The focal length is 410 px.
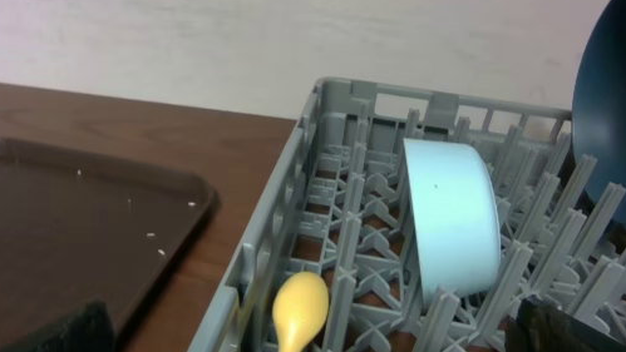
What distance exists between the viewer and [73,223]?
14.01 inches

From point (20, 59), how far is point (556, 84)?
77.8cm

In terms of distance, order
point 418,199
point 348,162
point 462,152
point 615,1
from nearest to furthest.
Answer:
1. point 418,199
2. point 462,152
3. point 615,1
4. point 348,162

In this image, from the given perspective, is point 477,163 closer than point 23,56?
Yes

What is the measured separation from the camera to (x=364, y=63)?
56.5 centimetres

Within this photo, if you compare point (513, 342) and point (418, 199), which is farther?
point (418, 199)

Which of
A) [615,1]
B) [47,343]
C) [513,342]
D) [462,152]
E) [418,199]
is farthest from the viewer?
[615,1]

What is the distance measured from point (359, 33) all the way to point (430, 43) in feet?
0.314

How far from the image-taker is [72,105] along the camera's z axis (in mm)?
580

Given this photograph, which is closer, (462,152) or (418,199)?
(418,199)

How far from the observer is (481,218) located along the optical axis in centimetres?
23.7

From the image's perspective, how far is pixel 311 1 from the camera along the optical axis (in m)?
0.535

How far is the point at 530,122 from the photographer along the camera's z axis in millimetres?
481

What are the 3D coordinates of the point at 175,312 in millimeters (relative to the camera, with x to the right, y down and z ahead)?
(-100, 99, 289)

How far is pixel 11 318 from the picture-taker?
26.6 centimetres

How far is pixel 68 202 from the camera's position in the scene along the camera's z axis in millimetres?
382

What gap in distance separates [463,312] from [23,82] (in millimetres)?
697

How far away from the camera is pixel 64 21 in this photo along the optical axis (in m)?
0.576

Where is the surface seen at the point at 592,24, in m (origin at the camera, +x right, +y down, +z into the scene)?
(0.353, -0.191, 0.520)

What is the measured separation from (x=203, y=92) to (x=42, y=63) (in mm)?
252

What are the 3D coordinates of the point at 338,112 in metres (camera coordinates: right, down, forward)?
(0.030, -0.076, 0.492)

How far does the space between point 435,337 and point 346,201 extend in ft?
0.561

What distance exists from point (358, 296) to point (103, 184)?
0.283m
